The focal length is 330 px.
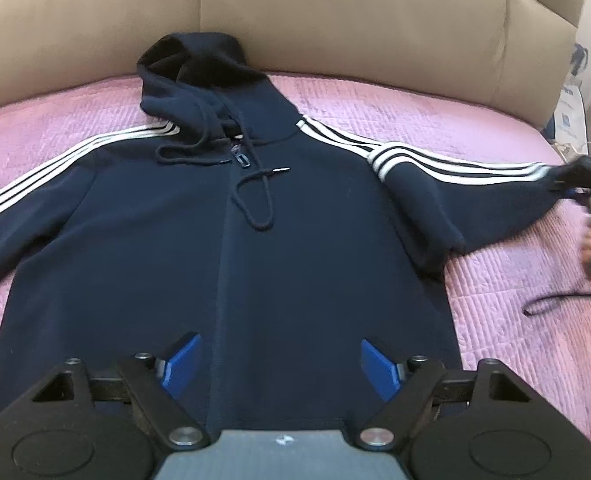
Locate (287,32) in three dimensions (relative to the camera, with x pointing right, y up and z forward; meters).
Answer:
(-0.010, 0.373, 0.503)

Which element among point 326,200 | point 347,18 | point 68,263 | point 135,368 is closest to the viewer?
point 135,368

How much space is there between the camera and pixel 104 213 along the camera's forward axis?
1.103 feet

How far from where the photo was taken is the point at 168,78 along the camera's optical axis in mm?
484

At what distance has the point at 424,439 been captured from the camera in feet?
0.18

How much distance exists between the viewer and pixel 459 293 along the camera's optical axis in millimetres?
341

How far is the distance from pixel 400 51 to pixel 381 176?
0.34 m

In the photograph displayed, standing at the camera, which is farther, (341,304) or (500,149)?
(500,149)

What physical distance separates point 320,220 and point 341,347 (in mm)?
145

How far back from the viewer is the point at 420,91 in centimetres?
62.0

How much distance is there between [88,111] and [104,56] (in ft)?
0.40

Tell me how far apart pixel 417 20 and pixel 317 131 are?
34.6 cm

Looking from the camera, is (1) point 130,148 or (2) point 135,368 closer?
(2) point 135,368

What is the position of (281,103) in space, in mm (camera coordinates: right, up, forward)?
(-20, 210, 473)

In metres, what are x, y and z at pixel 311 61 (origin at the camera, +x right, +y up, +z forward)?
(0.033, 0.337, 0.554)

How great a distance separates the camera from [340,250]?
348 millimetres

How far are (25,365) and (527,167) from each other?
790 mm

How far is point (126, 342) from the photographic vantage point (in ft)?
0.86

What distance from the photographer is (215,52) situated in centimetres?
45.8

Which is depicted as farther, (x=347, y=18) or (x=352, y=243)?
(x=347, y=18)

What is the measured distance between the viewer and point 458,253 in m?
0.37

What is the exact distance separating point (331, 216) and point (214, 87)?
311mm

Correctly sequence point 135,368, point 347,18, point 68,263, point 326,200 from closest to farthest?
1. point 135,368
2. point 68,263
3. point 326,200
4. point 347,18
